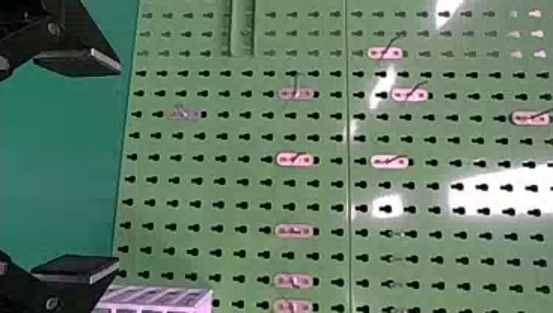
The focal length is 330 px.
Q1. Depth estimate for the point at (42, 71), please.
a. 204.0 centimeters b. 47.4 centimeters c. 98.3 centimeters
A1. b

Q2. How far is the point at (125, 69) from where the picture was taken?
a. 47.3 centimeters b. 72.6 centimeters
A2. b

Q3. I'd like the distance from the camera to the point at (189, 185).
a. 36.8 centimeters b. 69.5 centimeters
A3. b

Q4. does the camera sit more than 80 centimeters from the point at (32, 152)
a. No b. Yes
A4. a

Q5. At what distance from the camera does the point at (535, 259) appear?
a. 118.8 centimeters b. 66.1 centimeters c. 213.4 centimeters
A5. b

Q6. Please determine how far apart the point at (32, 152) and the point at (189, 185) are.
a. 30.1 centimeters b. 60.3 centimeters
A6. a

